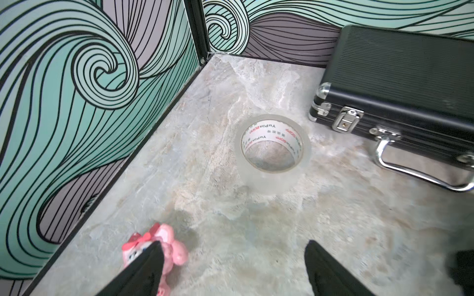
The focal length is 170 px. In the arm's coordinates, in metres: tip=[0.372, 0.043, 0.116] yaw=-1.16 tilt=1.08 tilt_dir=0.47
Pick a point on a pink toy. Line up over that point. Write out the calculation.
Pink toy: at (160, 232)
Going straight down, the gripper lands at: (243, 263)
Gap right in the image ≈ -0.086 m
Gap up in the image ≈ 0.025 m
Image right, in the arm's axes = (cos(yaw), sin(yaw)) = (cos(-1.16), sin(-1.16)) = (0.399, -0.917)
Image up, in the arm's axes = (-sin(yaw), cos(yaw)) = (0.917, 0.399)
Move = gap right × image right + gap up × image up = -0.086 × (0.399, -0.917) + 0.025 × (0.917, 0.399) = (-0.011, 0.089) m
Target = tip + move = (0.372, 0.043) + (-0.011, 0.089) = (0.361, 0.132) m
Distance to move = √((-0.011)² + 0.089²) = 0.090 m
Lined up already (within 0.02 m)? 0.090 ≥ 0.02, so no
